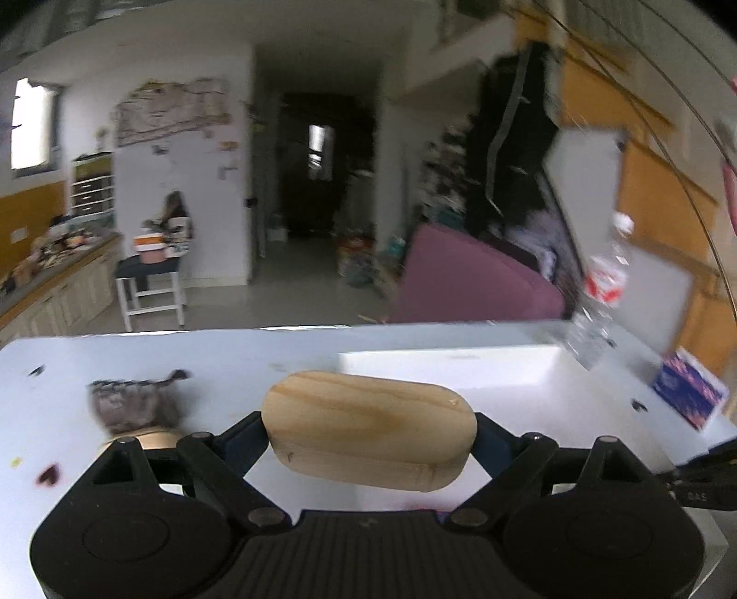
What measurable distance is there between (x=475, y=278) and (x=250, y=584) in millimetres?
930

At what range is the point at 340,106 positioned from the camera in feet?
11.523

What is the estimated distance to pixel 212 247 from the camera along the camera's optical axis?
2392 millimetres

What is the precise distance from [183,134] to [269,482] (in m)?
2.631

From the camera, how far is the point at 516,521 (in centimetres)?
5.5

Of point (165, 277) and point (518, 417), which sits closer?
point (518, 417)

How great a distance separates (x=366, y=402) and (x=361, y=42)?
2735mm

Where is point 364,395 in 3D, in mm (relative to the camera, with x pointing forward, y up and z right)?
(129, -22, -1)

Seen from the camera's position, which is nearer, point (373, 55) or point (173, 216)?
point (173, 216)

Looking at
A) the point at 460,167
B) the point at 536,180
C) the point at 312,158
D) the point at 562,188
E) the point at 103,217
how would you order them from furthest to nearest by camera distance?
the point at 312,158 > the point at 103,217 > the point at 460,167 > the point at 536,180 > the point at 562,188

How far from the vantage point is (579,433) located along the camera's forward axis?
0.305 m

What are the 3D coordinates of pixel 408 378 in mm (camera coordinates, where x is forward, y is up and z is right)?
(349, -43, 42)

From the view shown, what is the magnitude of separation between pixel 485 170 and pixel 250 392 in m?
0.961

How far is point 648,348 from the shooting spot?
490 mm

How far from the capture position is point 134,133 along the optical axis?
1792 millimetres

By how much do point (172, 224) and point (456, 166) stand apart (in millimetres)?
1544

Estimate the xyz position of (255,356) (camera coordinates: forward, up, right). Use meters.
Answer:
(0.402, -0.025, -0.136)

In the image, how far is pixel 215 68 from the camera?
174.0 centimetres

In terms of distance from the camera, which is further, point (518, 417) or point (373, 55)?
point (373, 55)

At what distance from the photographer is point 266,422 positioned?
4.93 inches

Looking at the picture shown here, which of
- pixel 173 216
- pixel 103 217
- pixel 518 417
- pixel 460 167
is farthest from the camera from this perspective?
pixel 103 217

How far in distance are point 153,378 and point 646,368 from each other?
28.25 inches

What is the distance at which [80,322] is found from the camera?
1635 millimetres
